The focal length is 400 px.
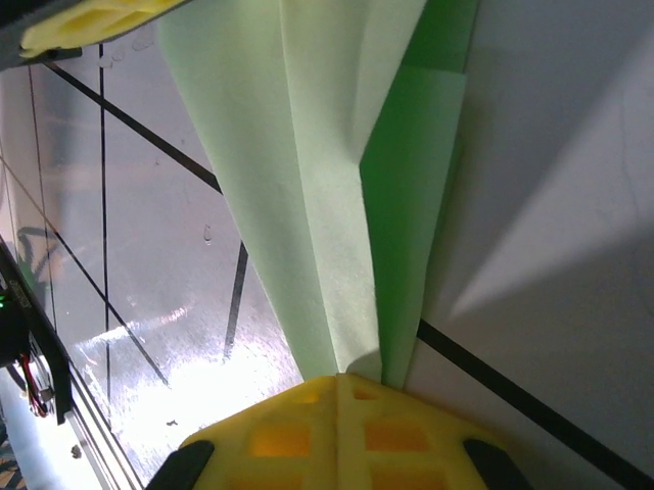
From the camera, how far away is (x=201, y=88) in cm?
11.1

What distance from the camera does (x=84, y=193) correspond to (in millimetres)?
198

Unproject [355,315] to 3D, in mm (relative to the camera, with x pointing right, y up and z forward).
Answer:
(6, -14, 85)

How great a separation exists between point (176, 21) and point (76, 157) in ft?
0.381

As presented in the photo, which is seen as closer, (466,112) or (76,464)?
(466,112)

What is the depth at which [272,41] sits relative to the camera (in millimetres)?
89

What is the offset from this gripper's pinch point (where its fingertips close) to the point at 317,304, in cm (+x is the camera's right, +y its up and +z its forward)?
(-0.4, 2.1, 0.2)

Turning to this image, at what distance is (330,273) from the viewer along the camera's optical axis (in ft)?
0.284

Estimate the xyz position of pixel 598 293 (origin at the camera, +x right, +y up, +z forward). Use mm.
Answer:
(38, -6, 56)

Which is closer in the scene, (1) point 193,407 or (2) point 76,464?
(1) point 193,407

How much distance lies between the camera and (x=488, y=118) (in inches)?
2.41

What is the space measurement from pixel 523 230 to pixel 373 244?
0.089 feet

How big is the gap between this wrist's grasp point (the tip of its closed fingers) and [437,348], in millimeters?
30

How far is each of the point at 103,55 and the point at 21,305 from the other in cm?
29.1

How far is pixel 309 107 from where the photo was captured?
3.11 inches

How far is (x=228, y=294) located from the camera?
123 millimetres

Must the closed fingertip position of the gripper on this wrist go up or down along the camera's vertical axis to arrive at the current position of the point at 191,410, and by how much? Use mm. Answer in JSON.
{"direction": "down", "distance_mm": 30}

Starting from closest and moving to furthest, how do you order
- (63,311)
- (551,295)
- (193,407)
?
1. (551,295)
2. (193,407)
3. (63,311)

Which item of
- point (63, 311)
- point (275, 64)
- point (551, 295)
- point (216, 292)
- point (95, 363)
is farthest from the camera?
point (63, 311)

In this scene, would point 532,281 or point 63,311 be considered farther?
point 63,311

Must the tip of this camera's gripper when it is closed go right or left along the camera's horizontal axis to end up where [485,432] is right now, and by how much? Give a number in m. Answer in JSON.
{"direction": "right", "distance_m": 0.025}

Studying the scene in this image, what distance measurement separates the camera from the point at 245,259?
4.45 inches

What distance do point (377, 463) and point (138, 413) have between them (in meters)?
0.190

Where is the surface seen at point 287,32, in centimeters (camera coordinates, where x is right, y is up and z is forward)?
(-0.8, 4.2, 7.8)

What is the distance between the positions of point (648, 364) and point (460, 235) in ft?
0.102

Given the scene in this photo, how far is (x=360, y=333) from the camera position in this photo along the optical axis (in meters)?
0.085
